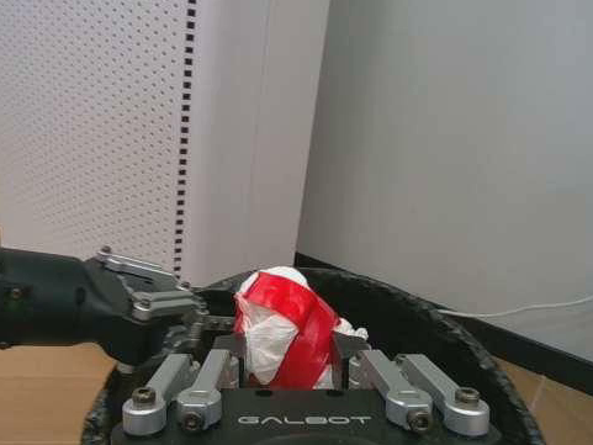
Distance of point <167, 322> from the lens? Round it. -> Its depth is about 26 centimetres.
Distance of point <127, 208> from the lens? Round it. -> Its depth is about 71 centimetres.
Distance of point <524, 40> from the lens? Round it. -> Its depth is about 87 centimetres.
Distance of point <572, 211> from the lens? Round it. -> Its depth is about 88 centimetres.
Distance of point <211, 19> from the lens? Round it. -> Its depth is about 58 centimetres.
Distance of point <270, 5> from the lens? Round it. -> Its depth is about 66 centimetres.
